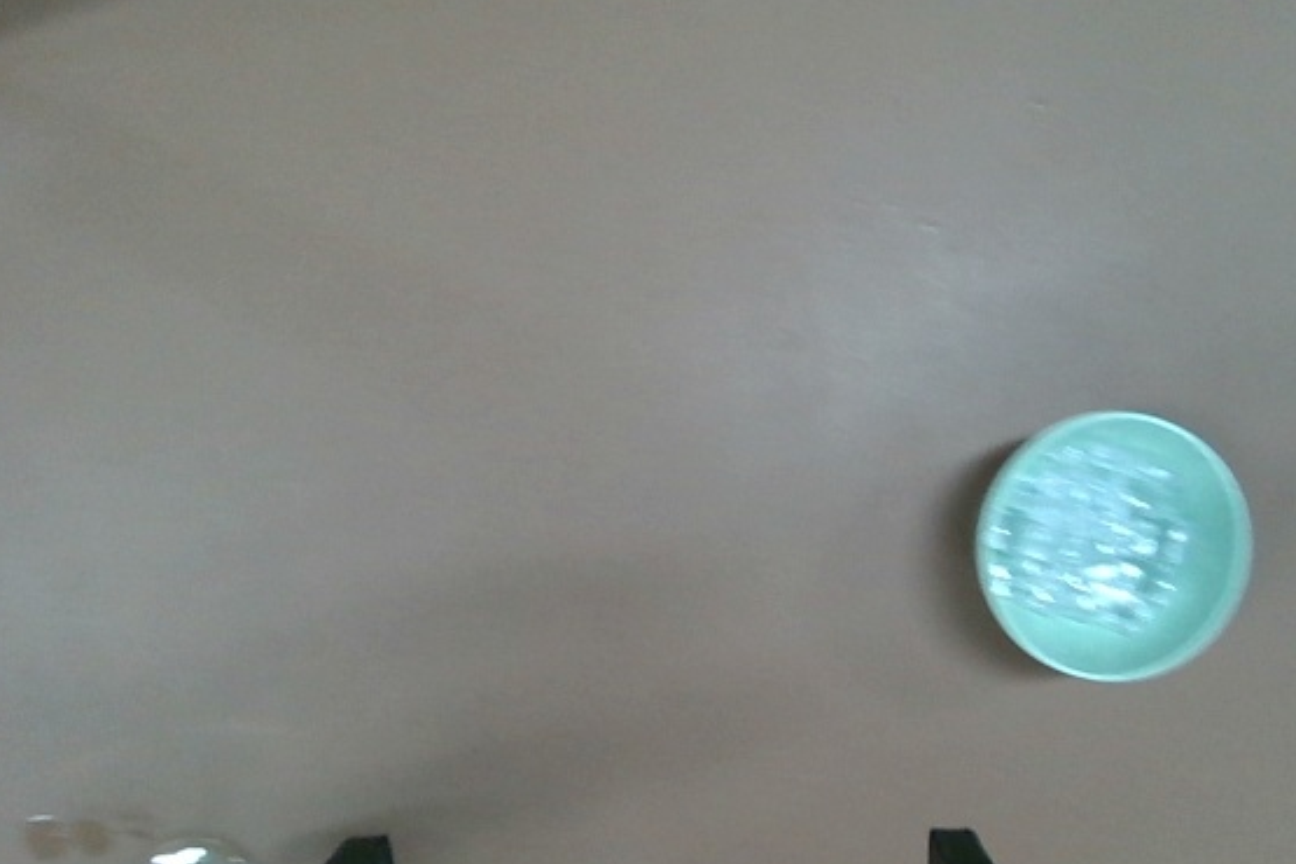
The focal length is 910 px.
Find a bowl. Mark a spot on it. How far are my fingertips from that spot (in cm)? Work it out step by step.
Where the fingertips would meet: at (662, 848), depth ≈ 16.4 cm
Bowl: at (1115, 528), depth ≈ 47.5 cm
Forward = object depth - fingertip depth = 47.5 - 16.4 = 31.1 cm
Right of the fingertips ≈ 21.8 cm
Down from the fingertips ≈ -5.5 cm
Straight-line distance = √(forward² + right² + down²) = √(31.1² + 21.8² + (-5.5)²) = 38.4 cm
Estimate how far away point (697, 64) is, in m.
0.475
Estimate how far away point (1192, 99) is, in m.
0.484
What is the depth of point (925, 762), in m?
0.507
